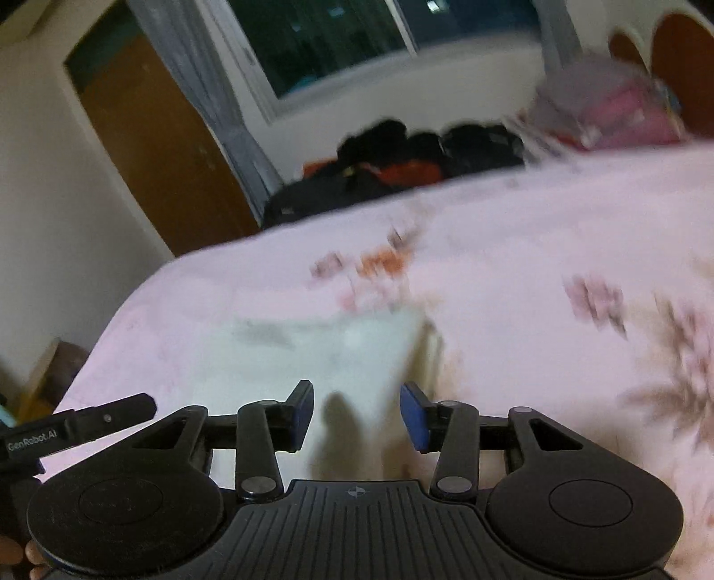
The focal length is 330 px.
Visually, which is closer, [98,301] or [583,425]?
[583,425]

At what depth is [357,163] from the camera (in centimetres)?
128.1

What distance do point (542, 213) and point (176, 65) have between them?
6.286ft

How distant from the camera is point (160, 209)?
2021mm

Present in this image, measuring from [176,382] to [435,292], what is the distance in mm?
322

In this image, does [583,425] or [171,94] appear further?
[171,94]

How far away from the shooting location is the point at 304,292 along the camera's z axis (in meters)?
0.40

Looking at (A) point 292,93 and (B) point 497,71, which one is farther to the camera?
(A) point 292,93

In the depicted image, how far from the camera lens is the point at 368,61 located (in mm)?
1444

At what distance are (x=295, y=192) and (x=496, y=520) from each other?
3.777 ft

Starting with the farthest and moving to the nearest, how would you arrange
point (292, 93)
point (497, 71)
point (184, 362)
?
1. point (292, 93)
2. point (497, 71)
3. point (184, 362)

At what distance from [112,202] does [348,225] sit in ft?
7.71

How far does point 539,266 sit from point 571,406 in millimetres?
151

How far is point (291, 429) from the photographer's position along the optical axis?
0.10 meters

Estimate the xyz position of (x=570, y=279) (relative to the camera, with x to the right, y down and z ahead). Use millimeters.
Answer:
(196, -27, 265)

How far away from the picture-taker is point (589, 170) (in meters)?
0.37

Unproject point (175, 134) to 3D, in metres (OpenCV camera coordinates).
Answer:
(-1.154, -1.101, 1.660)

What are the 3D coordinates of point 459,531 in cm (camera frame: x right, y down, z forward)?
(1.7, 3.7, 4.5)

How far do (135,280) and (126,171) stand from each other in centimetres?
81.0

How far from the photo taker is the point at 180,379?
1.195 ft

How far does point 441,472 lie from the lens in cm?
6.3

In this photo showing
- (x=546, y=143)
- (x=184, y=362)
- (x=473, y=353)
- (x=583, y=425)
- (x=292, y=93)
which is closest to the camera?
(x=583, y=425)

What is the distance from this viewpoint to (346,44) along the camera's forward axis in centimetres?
138.2
